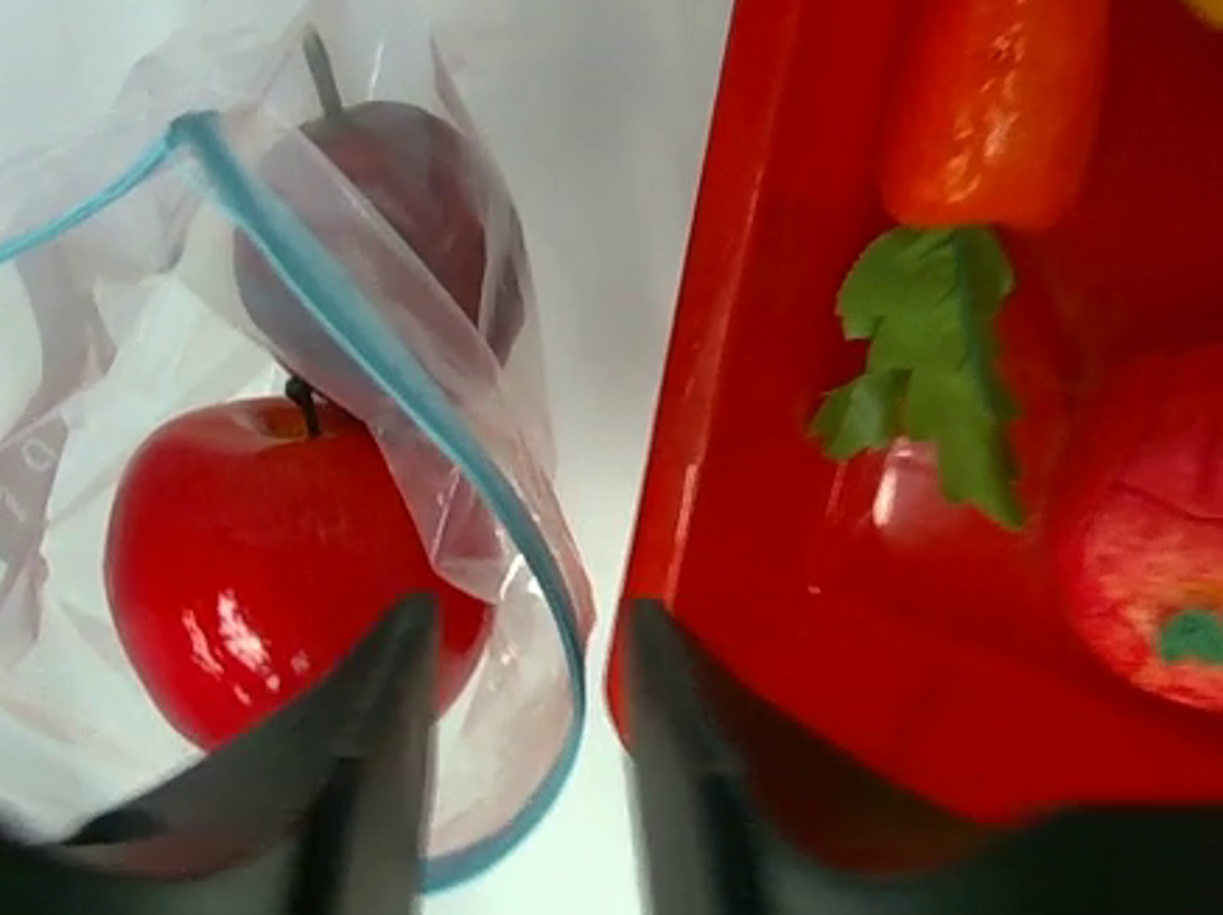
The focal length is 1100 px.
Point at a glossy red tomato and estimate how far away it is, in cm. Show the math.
Position in the image: (264, 541)
Opposite edges: (107, 592), (420, 543)
Span in the image = √((420 − 107)² + (592 − 543)²) = 317 px
Real span ≈ 5.6 cm
Depth = focal length × real span ÷ span in the image = 1100 × 5.6 ÷ 317 = 19.4 cm
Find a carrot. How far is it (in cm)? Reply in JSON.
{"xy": [997, 107], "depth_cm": 20.0}
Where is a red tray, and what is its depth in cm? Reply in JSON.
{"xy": [910, 644], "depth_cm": 27.6}
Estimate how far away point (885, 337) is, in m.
0.229
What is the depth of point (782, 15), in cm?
18.4
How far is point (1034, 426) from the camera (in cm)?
24.8
